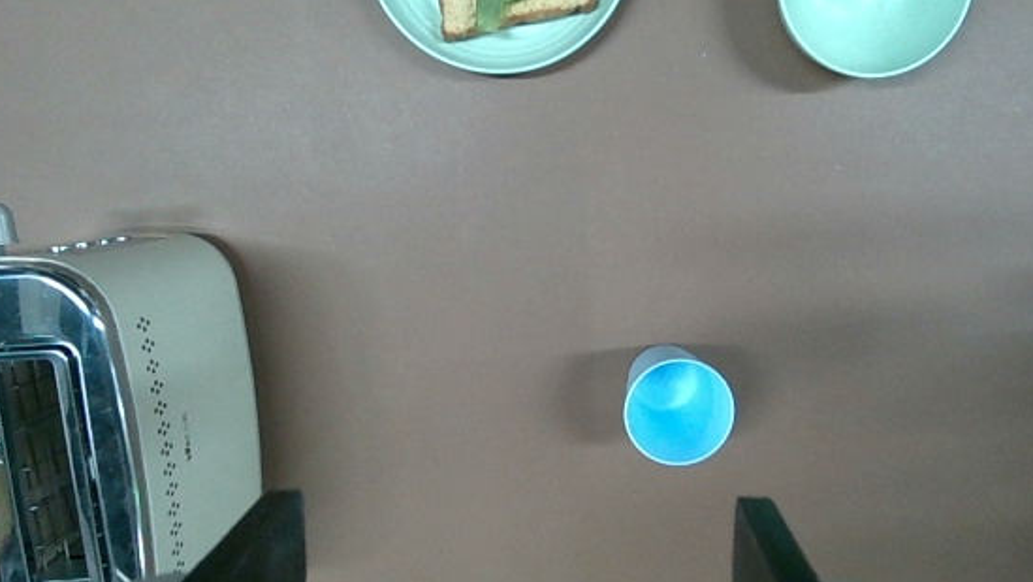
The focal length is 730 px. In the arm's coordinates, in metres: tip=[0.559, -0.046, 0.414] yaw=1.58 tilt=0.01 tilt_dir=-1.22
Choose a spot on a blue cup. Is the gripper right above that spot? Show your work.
Blue cup: pixel (680, 407)
Spot straight below the gripper: (560, 290)
Error right in the image ≈ 0.095 m
Error up in the image ≈ -0.097 m
Image right, in the arm's axes = (cos(yaw), sin(yaw)) = (cos(1.58), sin(1.58)) = (-0.009, 1.000)
Image up, in the arm's axes = (-sin(yaw), cos(yaw)) = (-1.000, -0.009)
Move = error right × image right + error up × image up = 0.095 × (-0.009, 1.000) + (-0.097) × (-1.000, -0.009) = (0.096, 0.096) m
New position = tip + move = (0.559, -0.046) + (0.096, 0.096) = (0.655, 0.050) m
Distance to move = √(0.096² + 0.096²) = 0.136 m
Lined up (within 0.02 m)? 0.136 ≥ 0.02, so no
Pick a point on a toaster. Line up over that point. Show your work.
Toaster: pixel (106, 385)
Spot straight below the gripper: (560, 290)
Error right in the image ≈ -0.255 m
Error up in the image ≈ -0.027 m
Image right, in the arm's axes = (cos(yaw), sin(yaw)) = (cos(1.58), sin(1.58)) = (-0.009, 1.000)
Image up, in the arm's axes = (-sin(yaw), cos(yaw)) = (-1.000, -0.009)
Move = error right × image right + error up × image up = -0.255 × (-0.009, 1.000) + (-0.027) × (-1.000, -0.009) = (0.029, -0.255) m
New position = tip + move = (0.559, -0.046) + (0.029, -0.255) = (0.588, -0.301) m
Distance to move = √(0.029² + (-0.255)²) = 0.257 m
Lined up before the move (within 0.02 m)? 0.257 ≥ 0.02, so no
